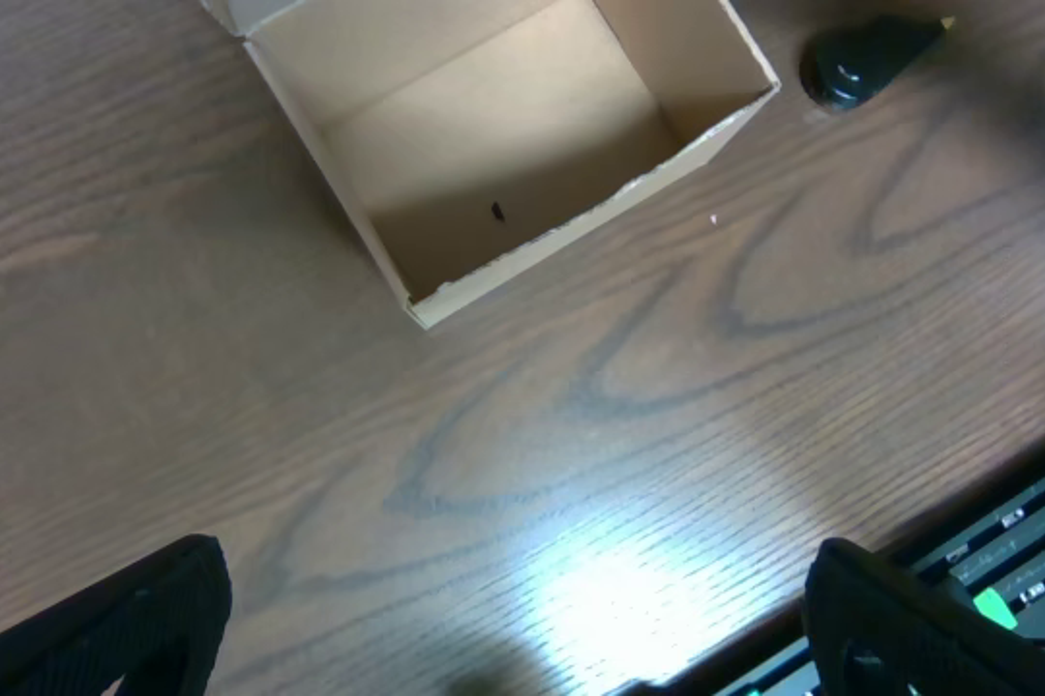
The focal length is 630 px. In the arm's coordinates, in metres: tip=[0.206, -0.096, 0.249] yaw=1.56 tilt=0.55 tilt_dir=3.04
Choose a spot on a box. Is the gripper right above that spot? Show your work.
Box: at (500, 116)
Going straight down, the gripper lands at: (485, 452)
Offset right in the picture: about 0.007 m
Offset up in the picture: about 0.195 m
Picture right, in the arm's axes = (cos(yaw), sin(yaw)) = (cos(1.56), sin(1.56)) = (0.011, 1.000)
Picture up, in the arm's axes = (-sin(yaw), cos(yaw)) = (-1.000, 0.011)
Move = offset right * picture right + offset up * picture up = 0.007 * (0.011, 1.000) + 0.195 * (-1.000, 0.011) = (-0.195, 0.009) m
Goal = tip + move = (0.206, -0.096) + (-0.195, 0.009) = (0.011, -0.087) m
Length of the move = sqrt((-0.195)^2 + 0.009^2) = 0.195 m
Lined up (within 0.02 m)? 0.195 >= 0.02, so no
